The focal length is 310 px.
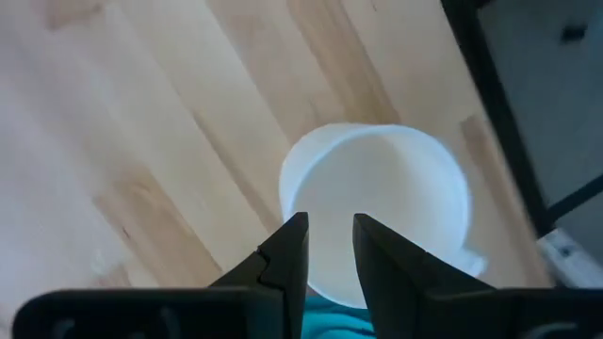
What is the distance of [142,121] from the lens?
203mm

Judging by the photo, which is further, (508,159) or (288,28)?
(508,159)

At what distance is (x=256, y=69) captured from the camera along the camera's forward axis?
0.694 feet

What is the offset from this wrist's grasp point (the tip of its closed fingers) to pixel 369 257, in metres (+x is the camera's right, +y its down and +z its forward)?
(0.009, 0.005, -0.023)

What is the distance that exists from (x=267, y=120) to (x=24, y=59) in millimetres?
151

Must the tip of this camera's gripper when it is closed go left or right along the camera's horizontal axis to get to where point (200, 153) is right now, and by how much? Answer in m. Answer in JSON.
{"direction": "left", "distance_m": 0.083}

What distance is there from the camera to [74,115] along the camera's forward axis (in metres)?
0.20

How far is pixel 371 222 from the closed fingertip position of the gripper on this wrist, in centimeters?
1.8

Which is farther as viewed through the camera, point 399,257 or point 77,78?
point 77,78

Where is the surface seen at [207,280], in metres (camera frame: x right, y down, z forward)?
(-0.073, 0.081, 0.230)

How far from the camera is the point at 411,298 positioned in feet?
0.20

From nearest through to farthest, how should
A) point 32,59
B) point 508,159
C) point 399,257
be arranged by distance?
point 399,257, point 32,59, point 508,159

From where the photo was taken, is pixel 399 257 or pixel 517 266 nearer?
pixel 399 257

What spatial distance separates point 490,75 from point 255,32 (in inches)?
7.44

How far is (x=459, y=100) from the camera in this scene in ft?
0.80

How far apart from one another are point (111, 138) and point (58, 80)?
46mm

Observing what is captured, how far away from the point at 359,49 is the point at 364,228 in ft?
0.56

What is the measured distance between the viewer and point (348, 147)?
0.763ft

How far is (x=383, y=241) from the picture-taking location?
0.08 m

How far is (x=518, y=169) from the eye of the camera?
265 mm

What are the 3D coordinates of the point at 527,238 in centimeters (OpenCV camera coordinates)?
(20.5, 6.1, 27.8)

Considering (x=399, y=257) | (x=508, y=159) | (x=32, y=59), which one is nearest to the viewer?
(x=399, y=257)

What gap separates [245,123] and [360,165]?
92mm

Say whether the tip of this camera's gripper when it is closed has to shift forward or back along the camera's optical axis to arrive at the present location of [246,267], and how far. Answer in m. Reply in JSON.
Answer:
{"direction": "back", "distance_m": 0.043}

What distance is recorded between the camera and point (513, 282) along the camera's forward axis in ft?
0.93

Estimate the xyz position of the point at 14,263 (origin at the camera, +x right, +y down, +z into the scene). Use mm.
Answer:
(-194, 60, 203)

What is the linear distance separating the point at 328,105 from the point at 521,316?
0.20 meters
